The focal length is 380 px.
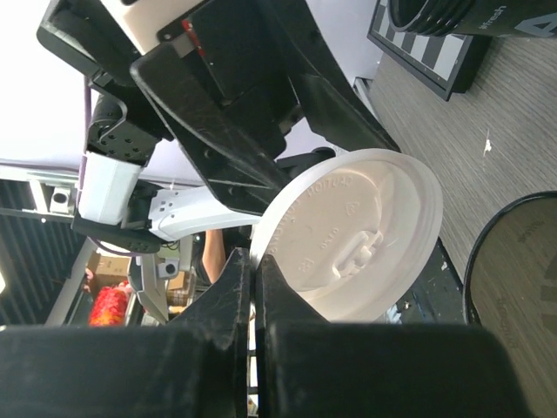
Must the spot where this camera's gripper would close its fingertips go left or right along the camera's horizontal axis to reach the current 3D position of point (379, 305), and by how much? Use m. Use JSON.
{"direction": "right", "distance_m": 0.057}

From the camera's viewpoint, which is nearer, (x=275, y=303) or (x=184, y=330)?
(x=184, y=330)

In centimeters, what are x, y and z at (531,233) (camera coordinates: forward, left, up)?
(17.1, -11.2, -1.1)

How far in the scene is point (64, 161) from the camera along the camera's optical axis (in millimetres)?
737

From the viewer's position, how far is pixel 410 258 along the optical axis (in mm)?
173

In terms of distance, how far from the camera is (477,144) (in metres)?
0.345

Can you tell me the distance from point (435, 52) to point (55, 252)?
3.698 metres

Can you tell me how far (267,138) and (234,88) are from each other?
39 millimetres

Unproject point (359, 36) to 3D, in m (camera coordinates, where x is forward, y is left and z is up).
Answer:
(0.646, -0.138, 0.293)

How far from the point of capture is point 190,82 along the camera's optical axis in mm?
182

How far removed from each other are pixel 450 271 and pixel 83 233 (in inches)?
17.43

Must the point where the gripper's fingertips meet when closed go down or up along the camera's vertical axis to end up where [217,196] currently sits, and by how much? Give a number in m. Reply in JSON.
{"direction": "up", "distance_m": 0.028}

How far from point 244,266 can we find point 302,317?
4.2 cm

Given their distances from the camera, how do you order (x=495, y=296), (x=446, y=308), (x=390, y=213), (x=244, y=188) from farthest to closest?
1. (x=446, y=308)
2. (x=244, y=188)
3. (x=495, y=296)
4. (x=390, y=213)

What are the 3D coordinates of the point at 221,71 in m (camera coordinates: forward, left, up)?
(0.201, 0.031, 0.073)

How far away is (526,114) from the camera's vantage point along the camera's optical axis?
0.953 ft

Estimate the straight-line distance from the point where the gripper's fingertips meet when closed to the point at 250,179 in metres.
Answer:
0.066

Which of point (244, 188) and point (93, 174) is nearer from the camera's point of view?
point (244, 188)

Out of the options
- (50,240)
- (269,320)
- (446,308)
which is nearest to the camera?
(269,320)

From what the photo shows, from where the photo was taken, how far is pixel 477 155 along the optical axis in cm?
34.2

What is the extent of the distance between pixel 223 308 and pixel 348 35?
2.150 feet

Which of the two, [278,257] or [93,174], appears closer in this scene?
[278,257]

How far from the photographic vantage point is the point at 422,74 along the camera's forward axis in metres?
0.417

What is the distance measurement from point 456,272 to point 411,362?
0.358 metres

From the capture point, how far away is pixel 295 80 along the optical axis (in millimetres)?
222

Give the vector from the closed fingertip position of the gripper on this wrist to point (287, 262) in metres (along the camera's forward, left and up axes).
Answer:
(0.001, -0.013, -0.001)

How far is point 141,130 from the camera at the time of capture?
31.2 centimetres
